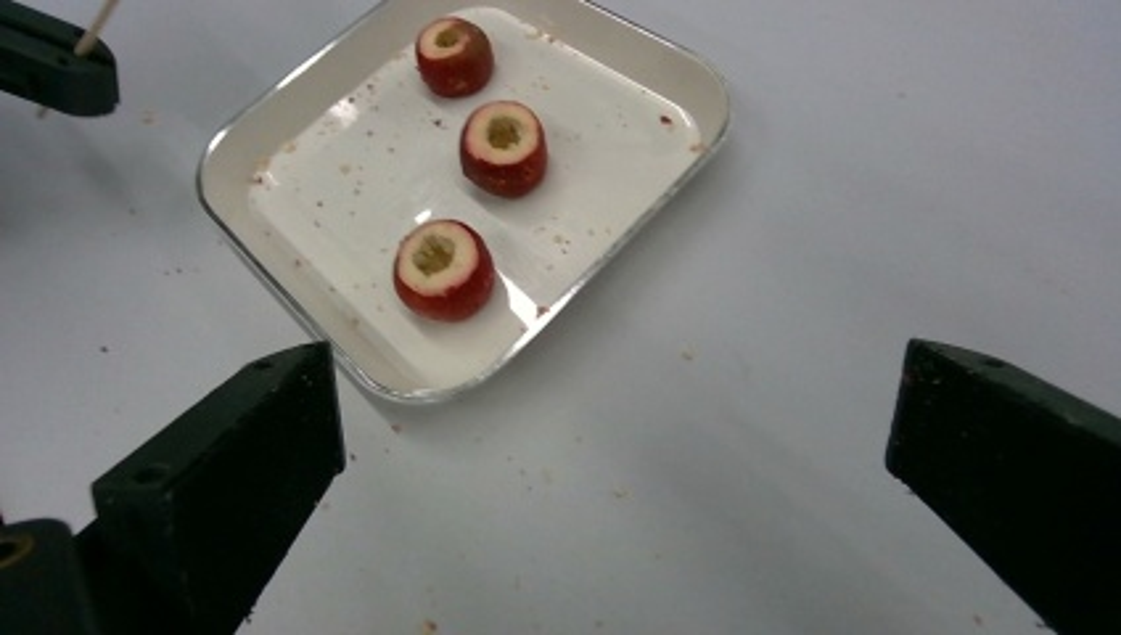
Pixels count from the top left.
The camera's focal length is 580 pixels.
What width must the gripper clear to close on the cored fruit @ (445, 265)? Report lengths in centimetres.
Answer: 2.9
